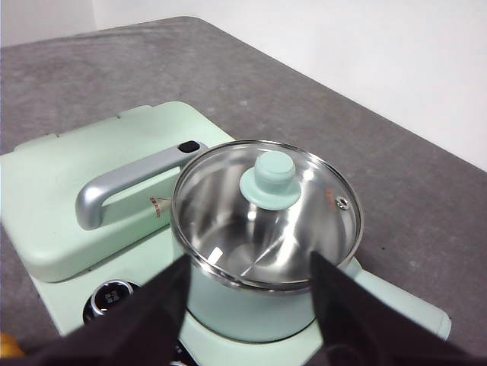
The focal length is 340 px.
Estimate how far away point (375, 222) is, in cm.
48.1
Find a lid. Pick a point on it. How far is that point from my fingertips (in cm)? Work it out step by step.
Where the fingertips would meet: at (252, 264), depth ≈ 12.3 cm
Lid: at (294, 198), depth ≈ 26.8 cm
Forward = object depth - fingertip depth = 26.8 - 12.3 = 14.5 cm
Right of the fingertips ≈ 3.4 cm
Down from the fingertips ≈ -1.7 cm
Distance = √(forward² + right² + down²) = √(14.5² + 3.4² + (-1.7)²) = 15.0 cm
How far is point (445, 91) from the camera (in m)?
0.600
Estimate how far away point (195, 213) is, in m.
0.300
